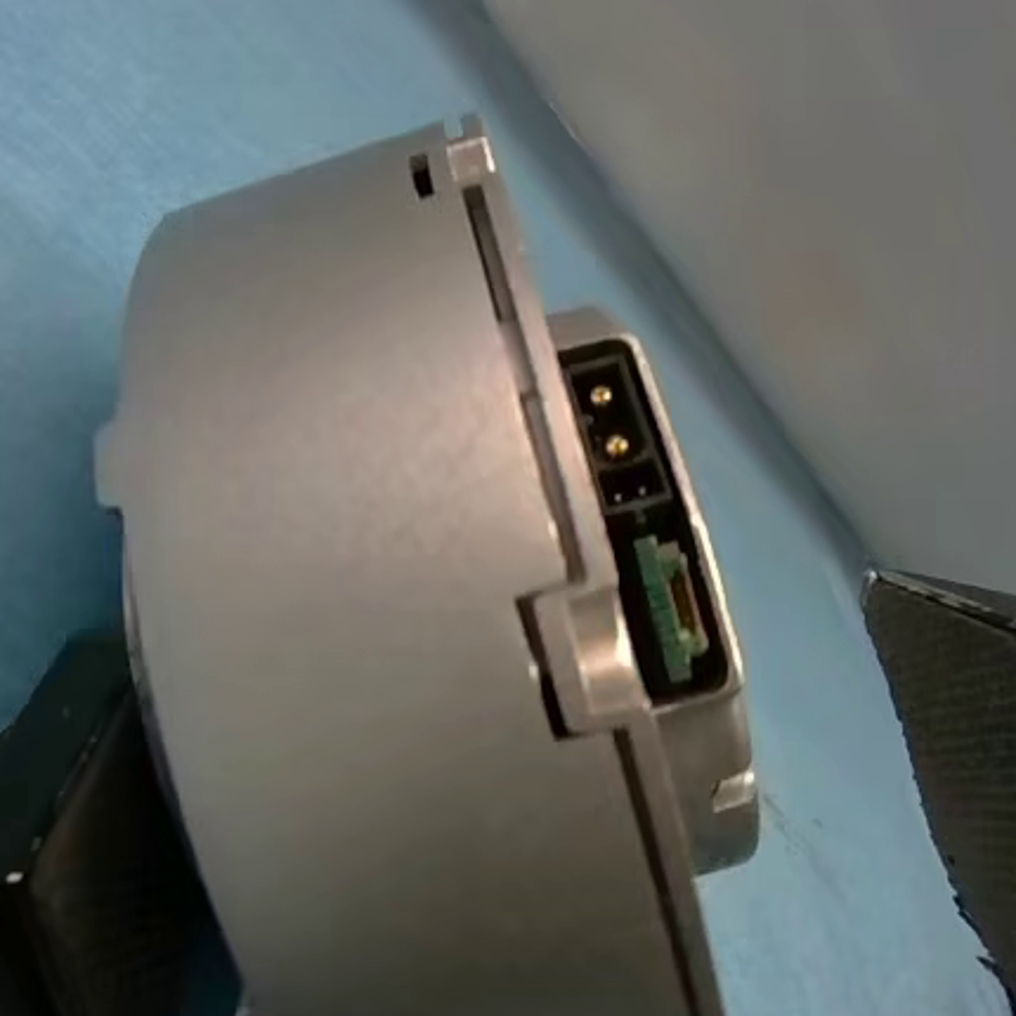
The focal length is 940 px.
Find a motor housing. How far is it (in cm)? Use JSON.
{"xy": [341, 660], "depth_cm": 6.5}
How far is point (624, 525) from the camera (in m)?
0.09
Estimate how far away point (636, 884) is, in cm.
6.6
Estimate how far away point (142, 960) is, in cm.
7.3
